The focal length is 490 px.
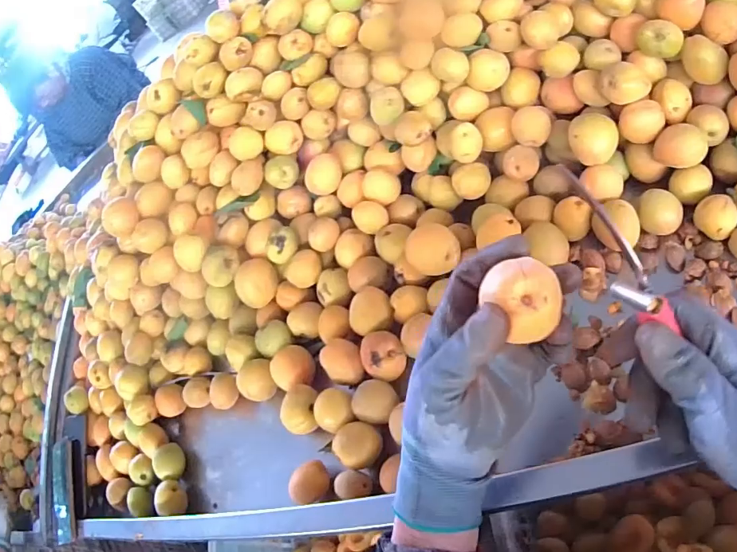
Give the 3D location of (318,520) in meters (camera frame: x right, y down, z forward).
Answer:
(-0.055, 0.204, 0.386)

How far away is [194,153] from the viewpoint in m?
0.56

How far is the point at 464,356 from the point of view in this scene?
9.73 inches

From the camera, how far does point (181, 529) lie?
1.551ft

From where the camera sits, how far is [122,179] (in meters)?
0.62

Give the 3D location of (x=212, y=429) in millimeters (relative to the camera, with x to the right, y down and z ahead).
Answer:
(-209, 182, 585)

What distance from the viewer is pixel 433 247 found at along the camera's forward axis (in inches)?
17.84

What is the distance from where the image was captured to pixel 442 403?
0.25 meters

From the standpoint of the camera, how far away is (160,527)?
1.602ft

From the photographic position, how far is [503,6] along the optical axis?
17.12 inches

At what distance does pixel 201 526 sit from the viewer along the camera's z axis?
1.498ft

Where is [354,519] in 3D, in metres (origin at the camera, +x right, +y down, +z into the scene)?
(-0.022, 0.198, 0.374)
